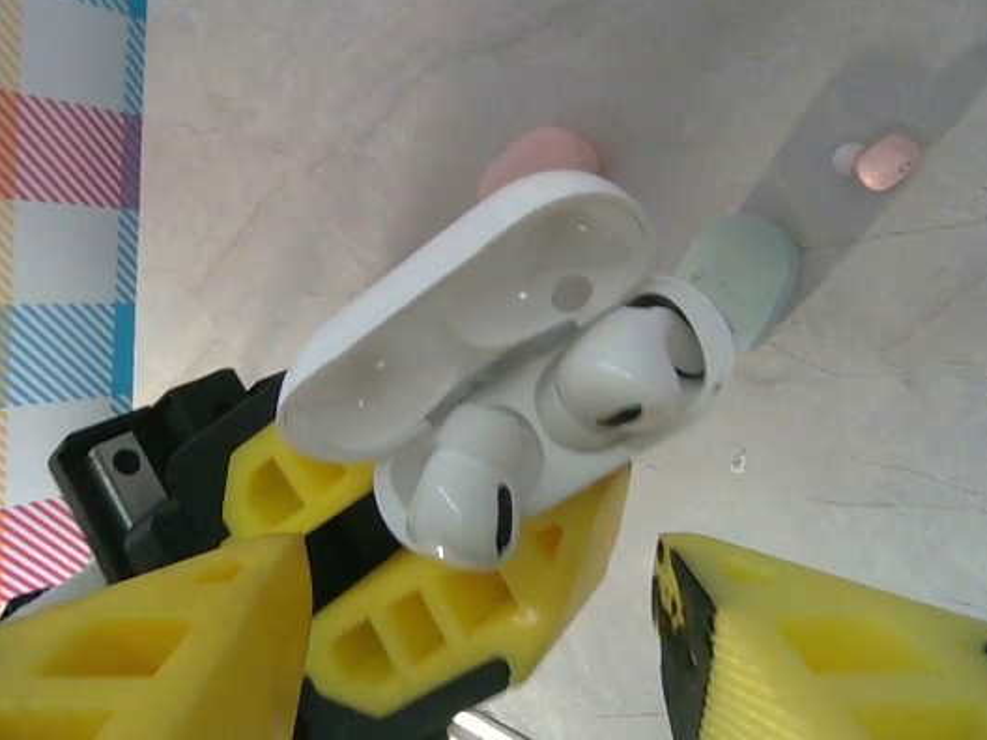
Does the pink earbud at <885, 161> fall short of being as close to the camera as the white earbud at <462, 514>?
yes
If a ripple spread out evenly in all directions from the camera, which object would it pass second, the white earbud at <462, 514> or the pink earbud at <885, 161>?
the pink earbud
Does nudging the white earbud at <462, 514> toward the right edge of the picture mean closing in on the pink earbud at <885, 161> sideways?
yes
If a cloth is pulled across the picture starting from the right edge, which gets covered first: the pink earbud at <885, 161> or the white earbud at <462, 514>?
the pink earbud
